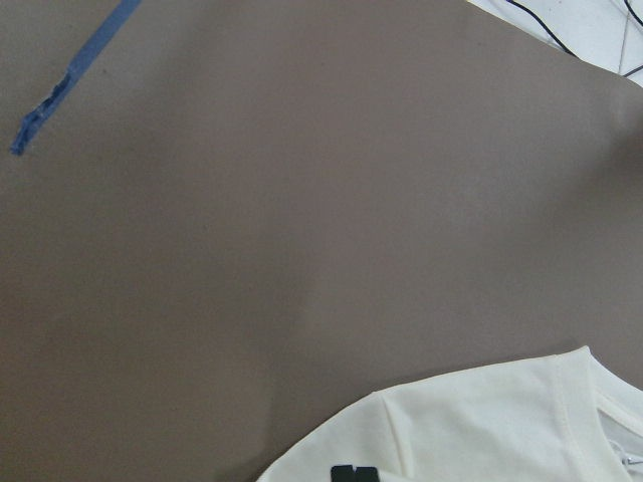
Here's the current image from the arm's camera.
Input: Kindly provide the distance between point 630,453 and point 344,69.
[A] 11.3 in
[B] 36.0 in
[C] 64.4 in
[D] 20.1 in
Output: A
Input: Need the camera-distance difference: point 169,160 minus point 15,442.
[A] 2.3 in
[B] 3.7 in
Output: A
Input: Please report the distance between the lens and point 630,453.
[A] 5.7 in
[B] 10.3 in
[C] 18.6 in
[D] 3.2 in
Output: B
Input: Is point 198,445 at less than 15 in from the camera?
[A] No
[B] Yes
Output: B
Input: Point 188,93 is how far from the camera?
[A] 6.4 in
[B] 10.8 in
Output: B
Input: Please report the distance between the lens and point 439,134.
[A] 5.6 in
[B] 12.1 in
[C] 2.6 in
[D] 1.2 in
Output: B
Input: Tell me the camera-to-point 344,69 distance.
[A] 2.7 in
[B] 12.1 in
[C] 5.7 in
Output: B
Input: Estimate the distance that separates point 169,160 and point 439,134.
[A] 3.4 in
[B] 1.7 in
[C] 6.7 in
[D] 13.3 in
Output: C
